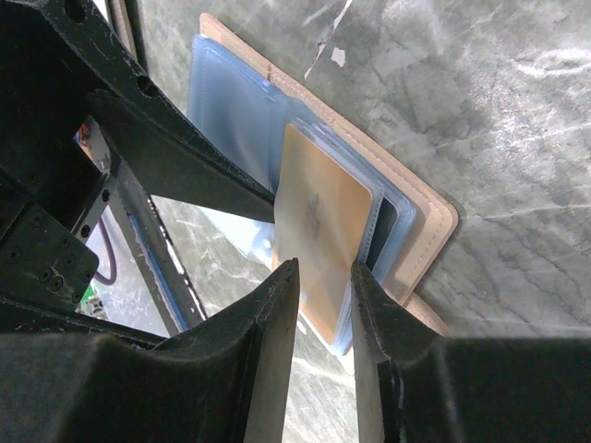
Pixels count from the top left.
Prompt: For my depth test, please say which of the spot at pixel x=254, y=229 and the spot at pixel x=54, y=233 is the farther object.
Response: spot at pixel x=254, y=229

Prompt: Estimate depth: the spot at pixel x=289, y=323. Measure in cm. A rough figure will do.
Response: 12

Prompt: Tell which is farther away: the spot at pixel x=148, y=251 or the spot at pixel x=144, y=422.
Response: spot at pixel x=148, y=251

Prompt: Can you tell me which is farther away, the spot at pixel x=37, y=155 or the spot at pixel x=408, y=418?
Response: spot at pixel x=37, y=155

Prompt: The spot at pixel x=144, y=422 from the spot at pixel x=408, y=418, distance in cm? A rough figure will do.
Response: 3

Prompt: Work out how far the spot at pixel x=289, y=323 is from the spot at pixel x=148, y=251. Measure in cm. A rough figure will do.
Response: 33

